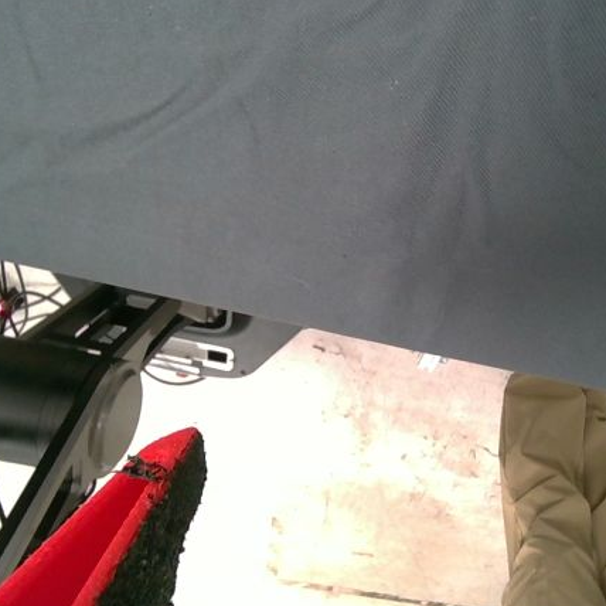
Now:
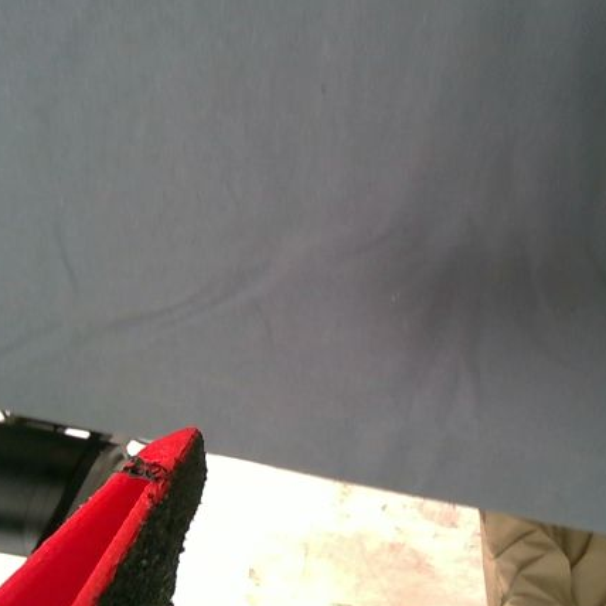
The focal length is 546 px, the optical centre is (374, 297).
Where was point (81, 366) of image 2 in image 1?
[59, 193]
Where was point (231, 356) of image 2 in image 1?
[217, 173]
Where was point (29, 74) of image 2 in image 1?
out of view
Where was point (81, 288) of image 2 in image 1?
[50, 90]
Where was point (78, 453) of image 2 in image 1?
[88, 368]
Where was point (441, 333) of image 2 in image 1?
[445, 134]
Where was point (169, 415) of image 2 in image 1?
[155, 254]
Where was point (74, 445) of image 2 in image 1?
[84, 360]
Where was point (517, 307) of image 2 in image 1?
[531, 96]
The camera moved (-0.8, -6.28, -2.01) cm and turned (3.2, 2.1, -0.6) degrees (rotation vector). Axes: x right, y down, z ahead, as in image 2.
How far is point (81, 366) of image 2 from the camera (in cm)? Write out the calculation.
In image 1: (59, 193)
Lens distortion: small
With the camera's turn undone = (59, 193) rotated by (-3.2, -2.1, 0.6) degrees = (36, 219)
Disparity in y = 219 - 366 = -147 px
Pixels from centre = 219 - 297 = -78 px
Depth = (focal length * move down - pixels from centre * move ahead) / disparity = (546 * (-6.28) - (-78) * (-2.01)) / (-147) = (-3428.88 - 156.78) / (-147) = -3585.66 / (-147) = 24.4 cm
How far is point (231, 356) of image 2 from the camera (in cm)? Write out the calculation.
In image 1: (217, 173)
Lens distortion: small
With the camera's turn undone = (217, 173) rotated by (-3.2, -2.1, 0.6) degrees = (198, 202)
Disparity in y = 202 - 356 = -154 px
Pixels from centre = 202 - 297 = -95 px
Depth = (focal length * move down - pixels from centre * move ahead) / disparity = (546 * (-6.28) - (-95) * (-2.01)) / (-154) = (-3428.88 - 190.95) / (-154) = -3619.83 / (-154) = 23.5 cm
